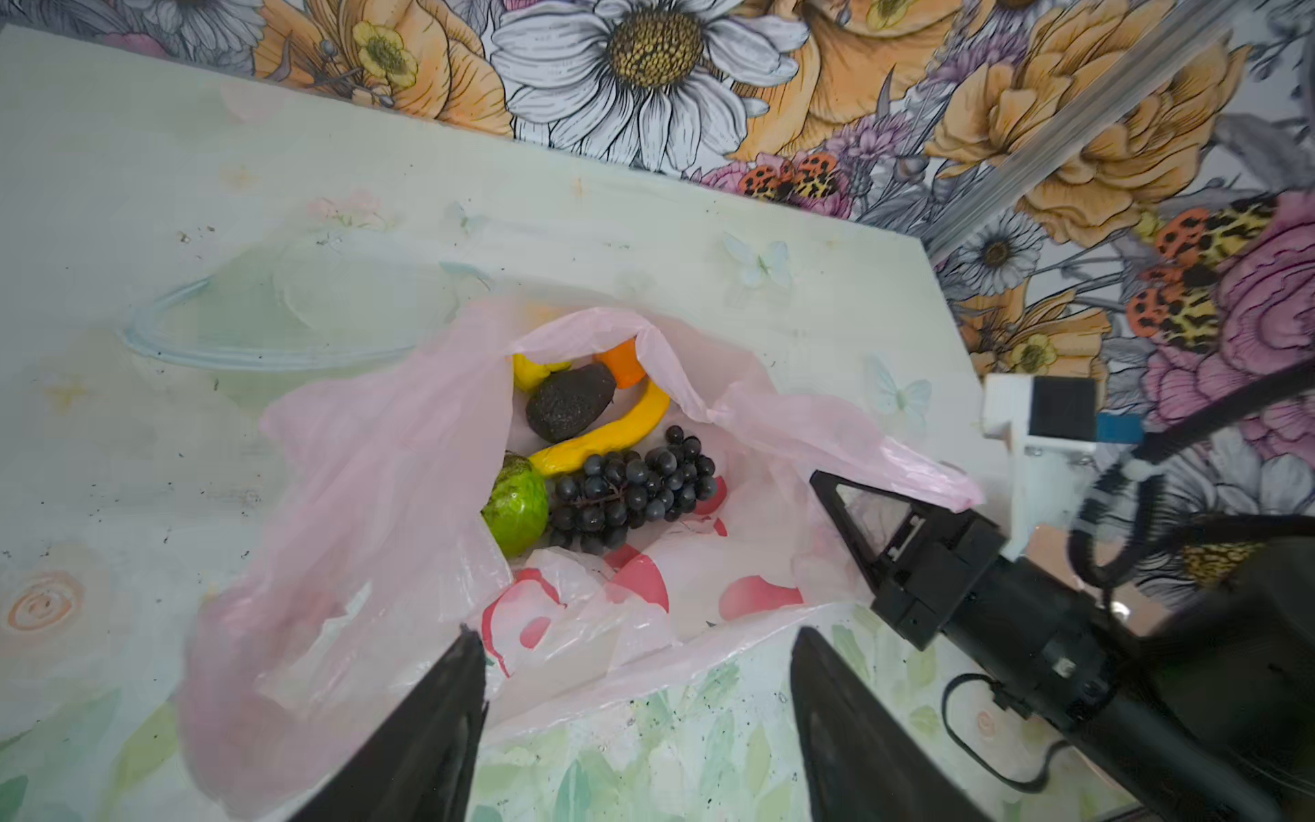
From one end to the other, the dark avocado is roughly 8 cm.
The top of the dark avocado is 5 cm above the table.
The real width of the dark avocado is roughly 5 cm.
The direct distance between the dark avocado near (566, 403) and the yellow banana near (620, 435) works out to 5 cm.
